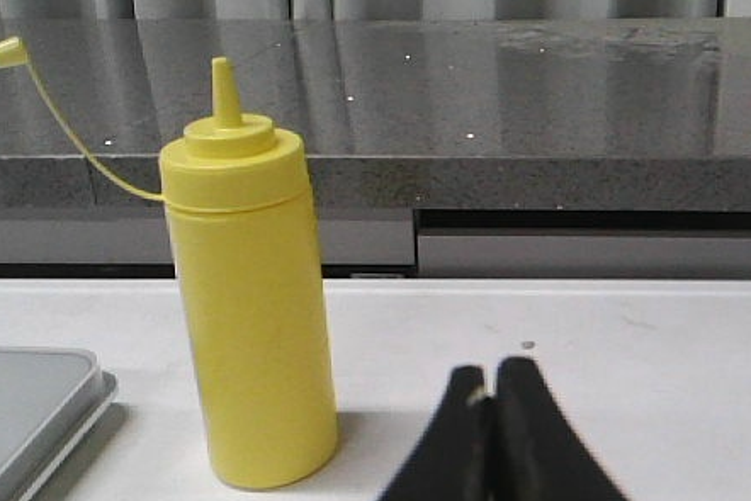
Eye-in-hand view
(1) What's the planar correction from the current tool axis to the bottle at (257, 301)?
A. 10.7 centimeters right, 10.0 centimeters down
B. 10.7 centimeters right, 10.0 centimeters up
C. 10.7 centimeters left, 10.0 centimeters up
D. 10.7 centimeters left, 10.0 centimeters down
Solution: D
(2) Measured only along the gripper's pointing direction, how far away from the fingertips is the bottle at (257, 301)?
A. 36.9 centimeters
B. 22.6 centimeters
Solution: B
